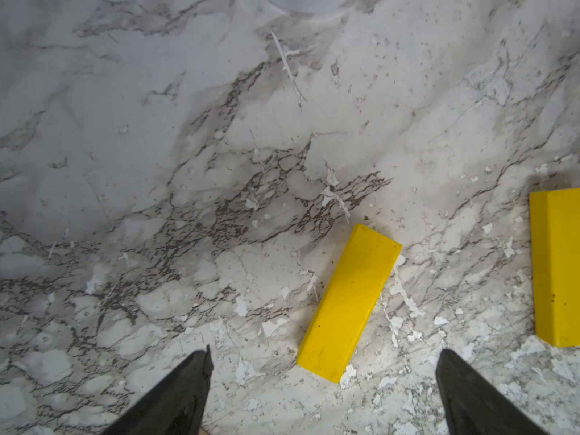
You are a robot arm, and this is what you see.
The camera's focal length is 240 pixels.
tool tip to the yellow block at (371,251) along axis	2.4 inches
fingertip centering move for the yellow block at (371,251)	1.3 inches to the right and 0.3 inches up
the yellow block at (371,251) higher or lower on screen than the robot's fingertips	higher
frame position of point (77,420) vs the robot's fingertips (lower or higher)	lower
